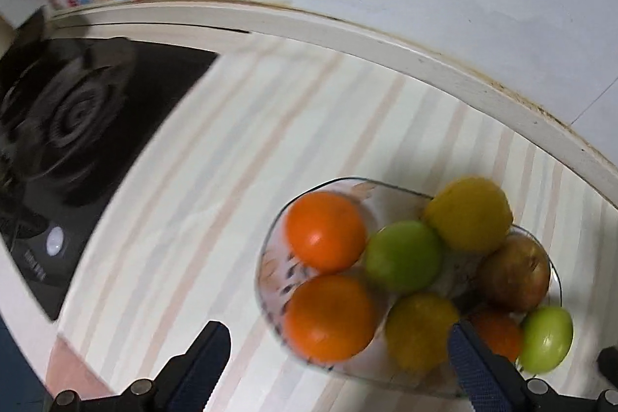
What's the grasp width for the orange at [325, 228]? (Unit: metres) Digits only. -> 0.054
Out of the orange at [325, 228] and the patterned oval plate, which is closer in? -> orange
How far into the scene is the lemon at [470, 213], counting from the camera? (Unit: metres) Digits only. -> 0.192
